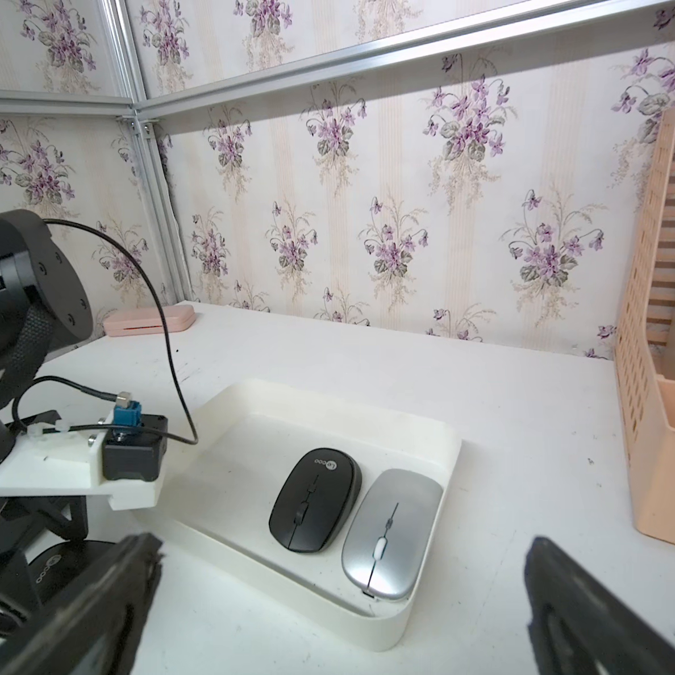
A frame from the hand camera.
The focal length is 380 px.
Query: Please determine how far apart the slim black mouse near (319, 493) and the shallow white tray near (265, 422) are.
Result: Approx. 15.4 centimetres.
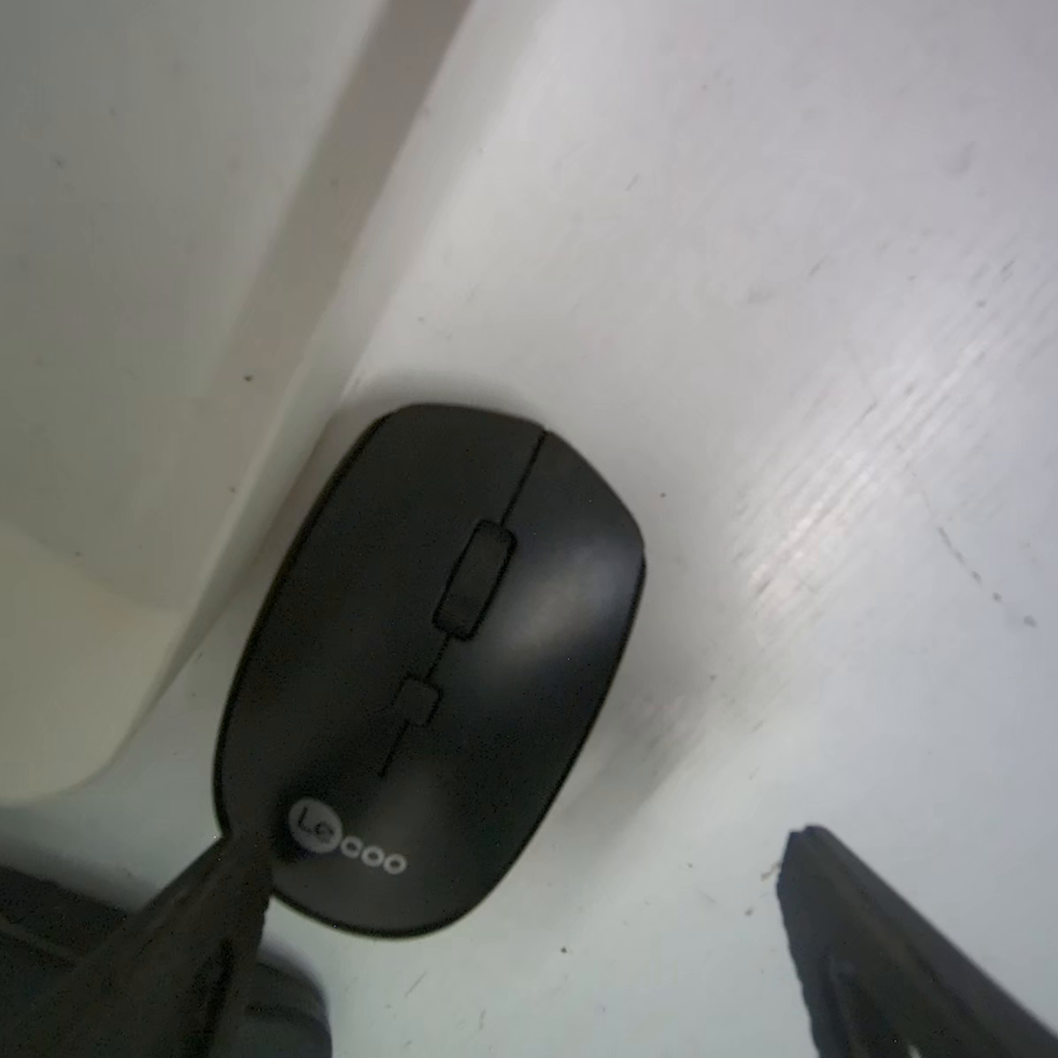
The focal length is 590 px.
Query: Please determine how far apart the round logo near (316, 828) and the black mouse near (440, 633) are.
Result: Approx. 4.0 centimetres.
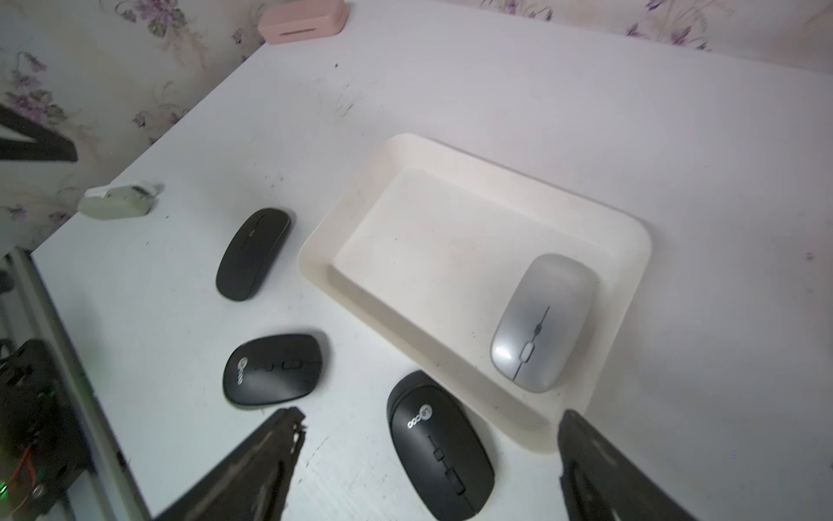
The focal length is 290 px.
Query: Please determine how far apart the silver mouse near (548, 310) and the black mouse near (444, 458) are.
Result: Approx. 13.4 centimetres.
